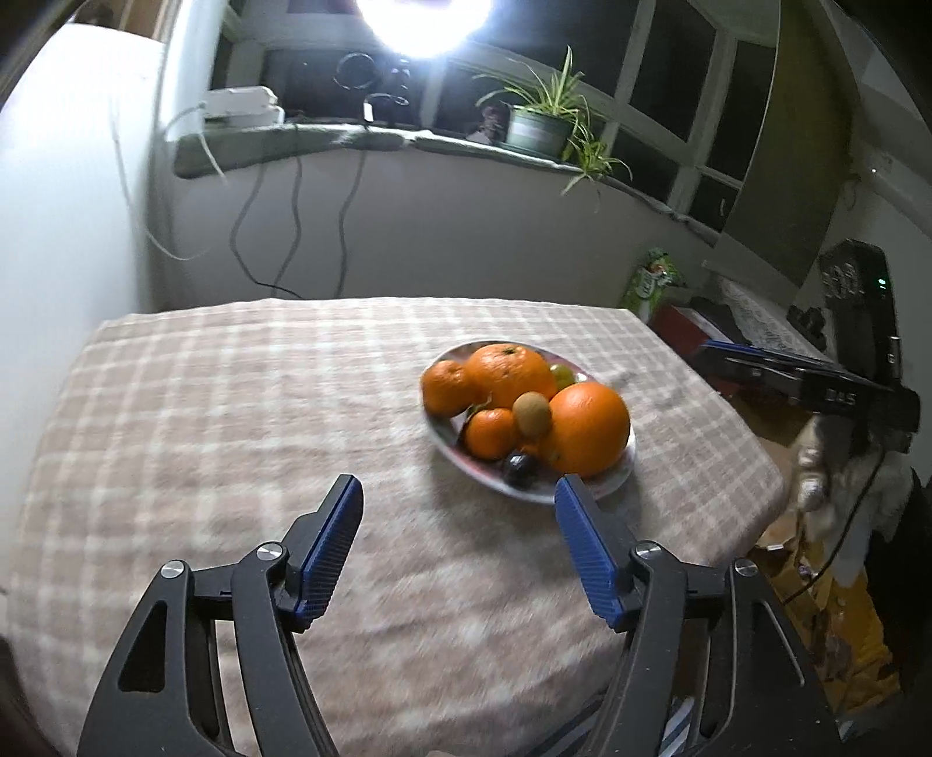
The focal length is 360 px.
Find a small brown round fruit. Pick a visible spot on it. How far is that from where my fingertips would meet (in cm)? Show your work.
Where the fingertips would meet: pixel (459, 480), depth ~ 13.1 cm
Small brown round fruit: pixel (532, 408), depth ~ 22.5 cm
Ahead = object depth - fingertip depth = 22.5 - 13.1 = 9.4 cm
Right of the fingertips ~ 4.6 cm
Down from the fingertips ~ -2.1 cm
Total distance = sqrt(ahead**2 + right**2 + down**2) = sqrt(9.4**2 + 4.6**2 + (-2.1)**2) = 10.7 cm
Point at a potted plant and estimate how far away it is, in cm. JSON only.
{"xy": [542, 124], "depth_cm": 61.2}
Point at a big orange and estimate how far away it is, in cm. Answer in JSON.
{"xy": [590, 430], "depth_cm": 22.0}
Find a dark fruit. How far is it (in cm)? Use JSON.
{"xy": [519, 466], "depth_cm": 21.3}
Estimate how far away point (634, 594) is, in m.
0.07
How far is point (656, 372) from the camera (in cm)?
43.6
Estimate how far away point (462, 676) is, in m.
0.14
